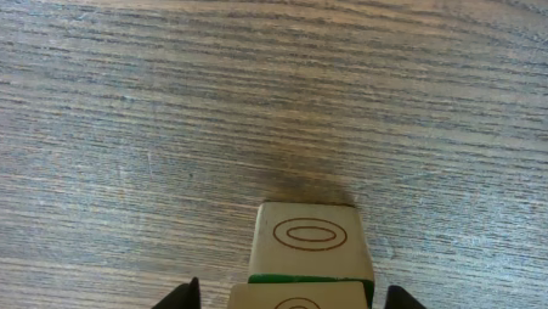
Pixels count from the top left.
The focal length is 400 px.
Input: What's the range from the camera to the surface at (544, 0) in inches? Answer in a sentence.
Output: The camera is separated from the surface at (544, 0) by 3.5 inches.
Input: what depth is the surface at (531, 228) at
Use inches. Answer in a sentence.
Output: From the viewpoint of this photo, the surface at (531, 228) is 4.6 inches away.
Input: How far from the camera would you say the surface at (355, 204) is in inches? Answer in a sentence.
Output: The distance between the camera and the surface at (355, 204) comes out to 4.6 inches.
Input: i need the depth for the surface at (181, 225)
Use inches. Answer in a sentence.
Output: Measured from the camera, the surface at (181, 225) is 4.9 inches away.
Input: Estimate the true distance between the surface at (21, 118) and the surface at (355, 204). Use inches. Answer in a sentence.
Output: A straight line from the surface at (21, 118) to the surface at (355, 204) would be 3.8 inches long.
